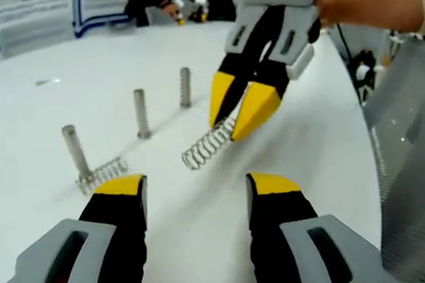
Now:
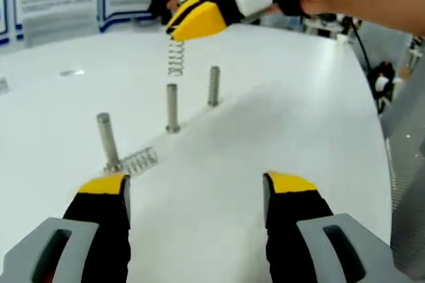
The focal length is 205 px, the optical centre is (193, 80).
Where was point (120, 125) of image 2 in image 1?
[89, 135]
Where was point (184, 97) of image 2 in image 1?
[153, 102]
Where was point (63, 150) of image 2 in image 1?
[37, 163]
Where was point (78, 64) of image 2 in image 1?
[52, 73]
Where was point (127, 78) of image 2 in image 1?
[100, 84]
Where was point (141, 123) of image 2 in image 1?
[112, 131]
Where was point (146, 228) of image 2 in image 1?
hidden
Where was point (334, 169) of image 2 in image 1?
[316, 167]
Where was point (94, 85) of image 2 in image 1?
[68, 93]
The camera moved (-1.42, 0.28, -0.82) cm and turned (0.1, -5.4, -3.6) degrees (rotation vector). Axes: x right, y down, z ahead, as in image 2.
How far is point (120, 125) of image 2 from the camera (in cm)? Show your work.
Same point in image 1: (89, 135)
Lens distortion: too large to triangulate
Depth by eye ≈ 24.2 cm
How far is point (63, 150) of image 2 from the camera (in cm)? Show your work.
Same point in image 1: (37, 163)
Lens distortion: too large to triangulate
Depth by eye ≈ 18.3 cm
